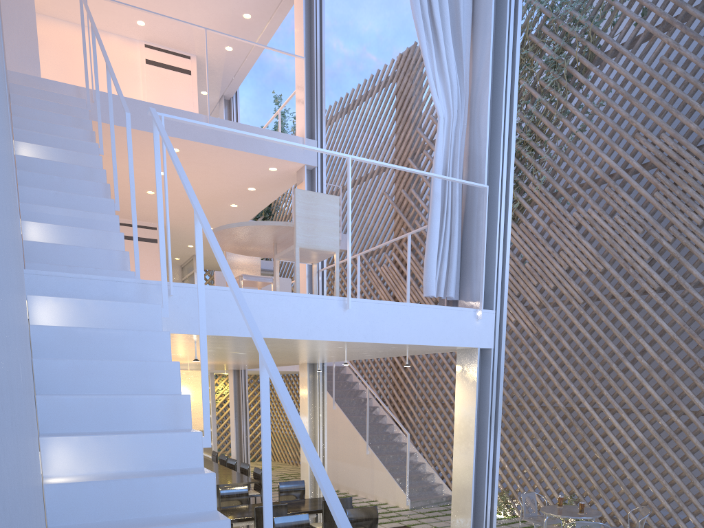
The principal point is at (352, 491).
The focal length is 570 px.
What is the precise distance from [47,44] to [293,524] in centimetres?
420

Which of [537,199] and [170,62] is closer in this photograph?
[537,199]

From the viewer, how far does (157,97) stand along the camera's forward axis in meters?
4.56

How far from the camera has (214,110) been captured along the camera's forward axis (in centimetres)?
556

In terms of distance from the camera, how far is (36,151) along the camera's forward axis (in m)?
2.58

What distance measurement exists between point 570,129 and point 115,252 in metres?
3.41

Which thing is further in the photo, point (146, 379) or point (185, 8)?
point (185, 8)

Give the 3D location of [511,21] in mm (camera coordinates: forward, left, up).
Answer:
(2325, -654, 1931)

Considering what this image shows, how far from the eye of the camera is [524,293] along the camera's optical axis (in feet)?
14.4

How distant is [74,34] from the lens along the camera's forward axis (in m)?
4.25

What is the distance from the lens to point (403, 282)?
5.54 meters

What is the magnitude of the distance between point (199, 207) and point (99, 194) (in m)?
1.55

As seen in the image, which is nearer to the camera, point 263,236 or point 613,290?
point 263,236

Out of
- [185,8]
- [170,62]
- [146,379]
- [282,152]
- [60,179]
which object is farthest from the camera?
[170,62]

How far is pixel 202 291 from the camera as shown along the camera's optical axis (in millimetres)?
1394

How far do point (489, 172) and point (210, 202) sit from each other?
3008 millimetres

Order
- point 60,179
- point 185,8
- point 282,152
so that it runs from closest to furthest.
1. point 60,179
2. point 282,152
3. point 185,8

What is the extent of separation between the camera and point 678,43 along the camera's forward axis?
3346 millimetres

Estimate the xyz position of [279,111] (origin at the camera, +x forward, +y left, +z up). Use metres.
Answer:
(4.43, 0.57, 2.98)

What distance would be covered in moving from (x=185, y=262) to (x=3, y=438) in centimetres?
748

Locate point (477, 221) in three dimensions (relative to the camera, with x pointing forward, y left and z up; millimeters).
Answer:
(2450, -543, 1168)

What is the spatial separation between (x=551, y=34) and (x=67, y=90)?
327cm

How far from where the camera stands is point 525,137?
4.25 metres
